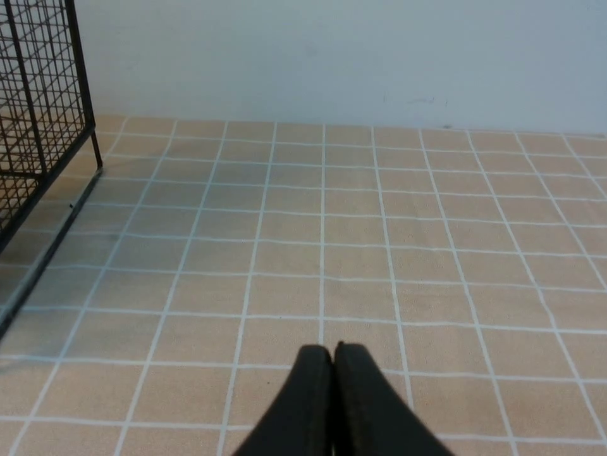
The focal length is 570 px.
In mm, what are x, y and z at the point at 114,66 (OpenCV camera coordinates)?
(-185, -158, 572)

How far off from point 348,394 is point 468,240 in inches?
14.20

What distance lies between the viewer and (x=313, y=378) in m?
0.097

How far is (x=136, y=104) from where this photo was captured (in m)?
0.593

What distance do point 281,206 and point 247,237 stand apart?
5.0cm

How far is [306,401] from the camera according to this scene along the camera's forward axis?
3.54 inches

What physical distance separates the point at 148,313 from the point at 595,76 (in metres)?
0.480

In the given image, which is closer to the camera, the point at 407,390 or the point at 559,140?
the point at 407,390

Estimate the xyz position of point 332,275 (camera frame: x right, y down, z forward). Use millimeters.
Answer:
(20, 33, 394)

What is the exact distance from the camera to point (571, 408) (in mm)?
307

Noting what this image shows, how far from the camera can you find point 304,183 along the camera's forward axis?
0.499m

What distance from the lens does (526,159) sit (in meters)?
0.546

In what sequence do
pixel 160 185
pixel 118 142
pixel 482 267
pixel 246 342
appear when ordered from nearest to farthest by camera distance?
pixel 246 342
pixel 482 267
pixel 160 185
pixel 118 142

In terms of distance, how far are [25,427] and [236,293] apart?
14.1cm

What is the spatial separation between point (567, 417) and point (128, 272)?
28.4 centimetres

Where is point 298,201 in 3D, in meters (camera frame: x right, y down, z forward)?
(-0.004, -0.022, 0.474)

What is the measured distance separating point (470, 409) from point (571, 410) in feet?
0.179

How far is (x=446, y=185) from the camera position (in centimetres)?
50.0

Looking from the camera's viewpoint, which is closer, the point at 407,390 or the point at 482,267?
the point at 407,390

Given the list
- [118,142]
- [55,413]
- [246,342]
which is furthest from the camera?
[118,142]

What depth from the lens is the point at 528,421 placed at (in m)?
0.299

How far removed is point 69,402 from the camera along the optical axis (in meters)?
0.303

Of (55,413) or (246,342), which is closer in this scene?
(55,413)
